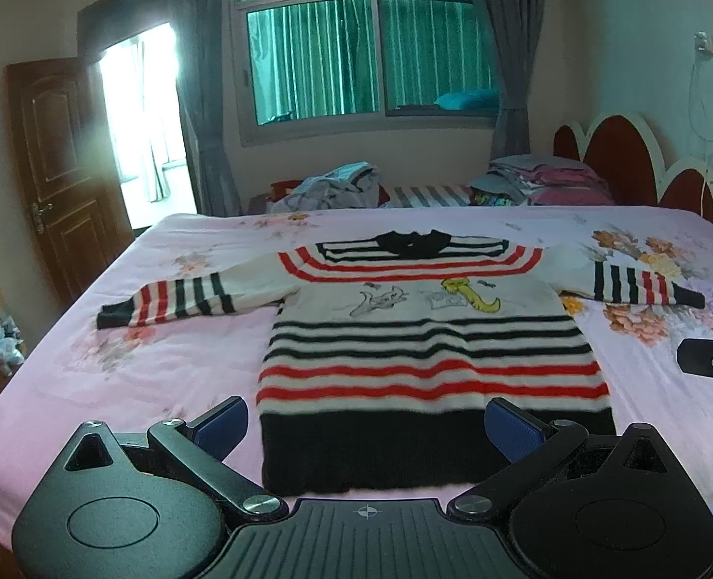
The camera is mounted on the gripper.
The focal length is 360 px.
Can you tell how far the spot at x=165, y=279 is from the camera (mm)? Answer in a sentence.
Looking through the camera, the spot at x=165, y=279 is about 651 millimetres away.

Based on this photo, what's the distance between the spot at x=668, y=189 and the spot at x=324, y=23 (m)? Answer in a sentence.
In the real scene, the spot at x=668, y=189 and the spot at x=324, y=23 are separated by 3.276 metres, point to point.

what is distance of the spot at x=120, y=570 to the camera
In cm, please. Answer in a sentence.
The camera sees the spot at x=120, y=570 at a depth of 3.4 centimetres.

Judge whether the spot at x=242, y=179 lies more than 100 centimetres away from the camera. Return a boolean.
True

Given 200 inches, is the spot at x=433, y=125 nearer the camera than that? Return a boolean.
True

